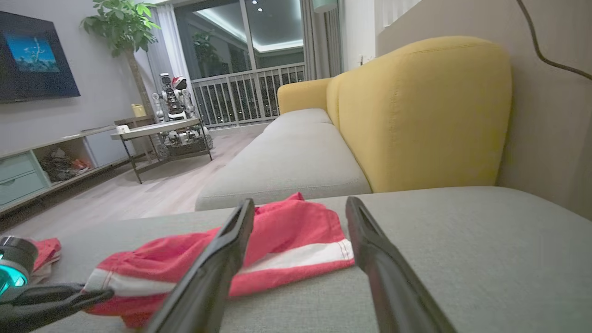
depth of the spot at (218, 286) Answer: 67 mm
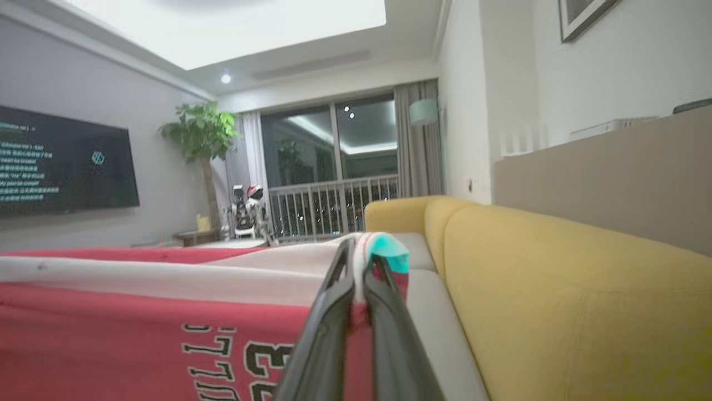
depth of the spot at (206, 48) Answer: 2631 mm
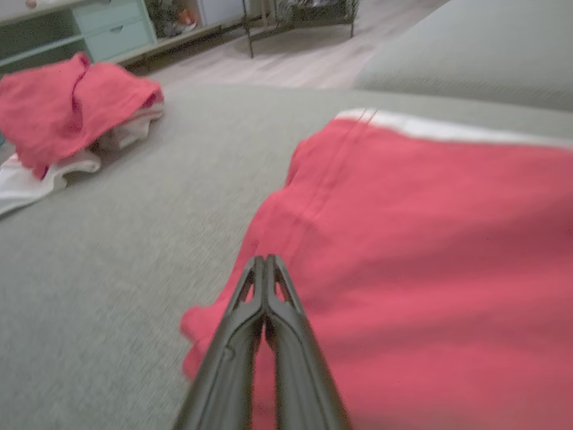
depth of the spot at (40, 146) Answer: 226 mm
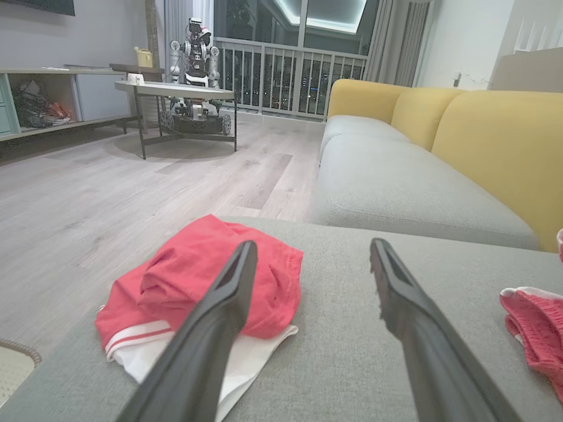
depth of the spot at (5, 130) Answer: 1557 mm
